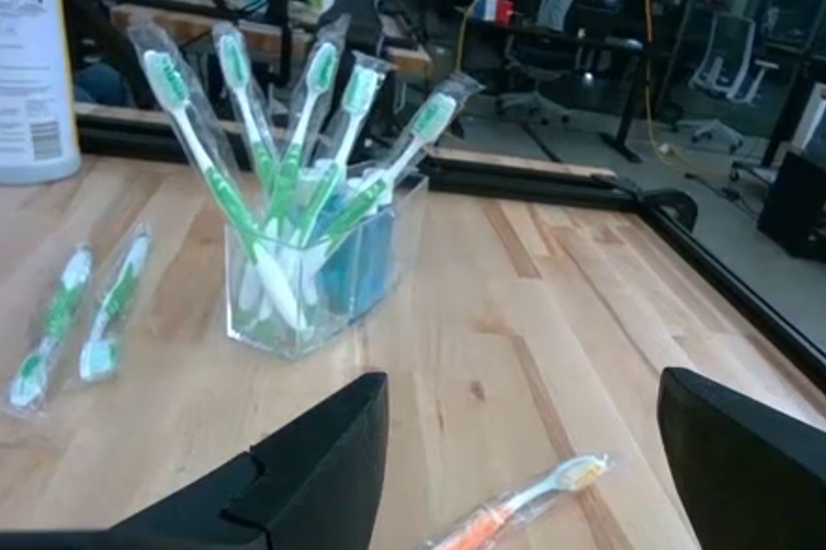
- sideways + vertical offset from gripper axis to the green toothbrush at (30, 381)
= 24.1 cm left; 9.3 cm down
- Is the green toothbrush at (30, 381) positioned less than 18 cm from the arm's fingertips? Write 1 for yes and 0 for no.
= 0
